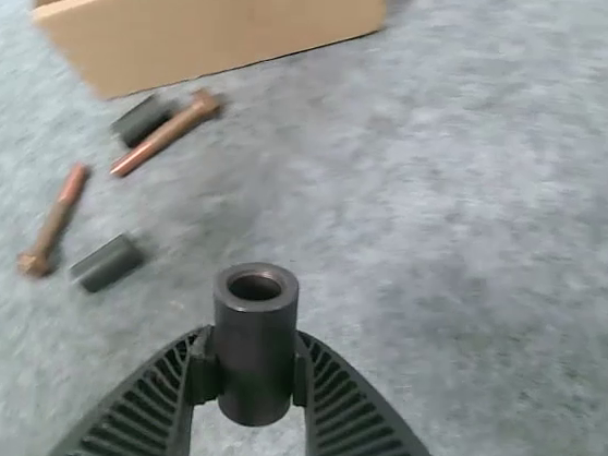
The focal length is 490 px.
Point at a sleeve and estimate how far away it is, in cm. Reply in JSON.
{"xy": [256, 328], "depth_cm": 10.8}
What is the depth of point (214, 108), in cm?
28.4
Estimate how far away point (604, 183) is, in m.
0.221
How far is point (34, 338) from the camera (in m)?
0.264
